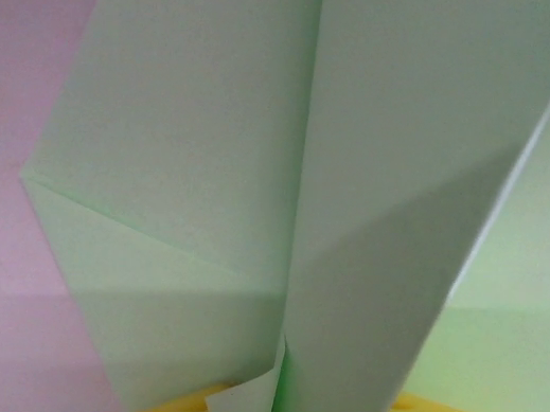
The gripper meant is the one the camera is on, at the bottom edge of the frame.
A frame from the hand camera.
Q: The paper @ (534, 319) sits on which side of the fingers, left or right?
1. right
2. left
A: 1
Q: Quick one: in the hand's frame, is the paper @ (534, 319) up or down from the tool line, and how far?
A: up: 15 millimeters
Q: how far forward must the claw go to be level with the paper @ (534, 319)
A: 12 millimeters
